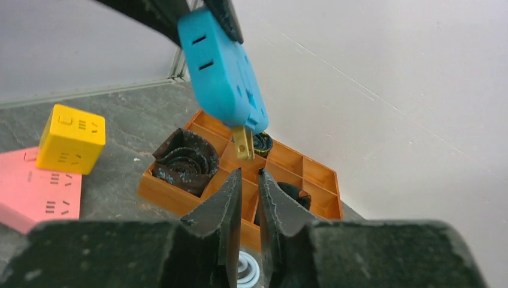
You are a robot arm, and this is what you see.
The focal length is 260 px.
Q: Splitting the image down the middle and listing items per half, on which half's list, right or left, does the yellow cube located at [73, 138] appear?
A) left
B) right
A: A) left
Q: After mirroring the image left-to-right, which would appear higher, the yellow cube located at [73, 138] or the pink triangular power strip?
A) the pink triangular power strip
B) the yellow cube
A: B) the yellow cube
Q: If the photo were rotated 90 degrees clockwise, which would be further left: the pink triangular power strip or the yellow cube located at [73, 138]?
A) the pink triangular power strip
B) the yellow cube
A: A) the pink triangular power strip
